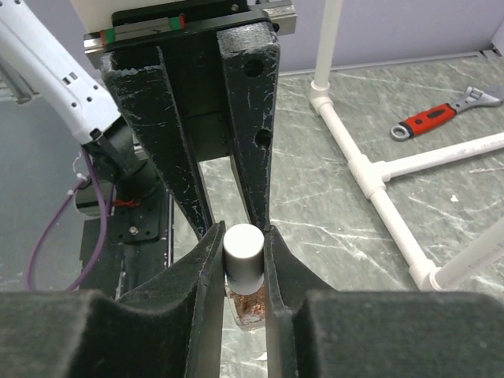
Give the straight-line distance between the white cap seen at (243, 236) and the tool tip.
Approximately 2cm
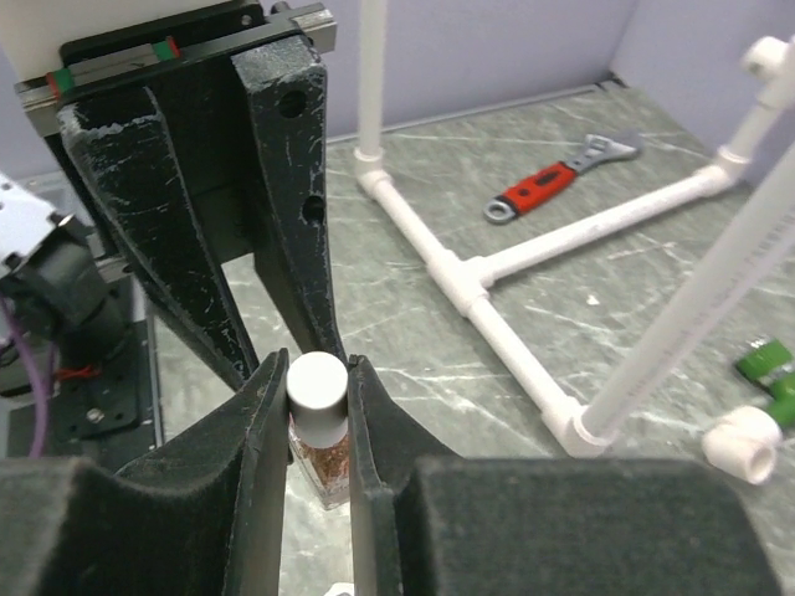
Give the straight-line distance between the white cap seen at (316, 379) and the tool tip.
Approximately 2cm
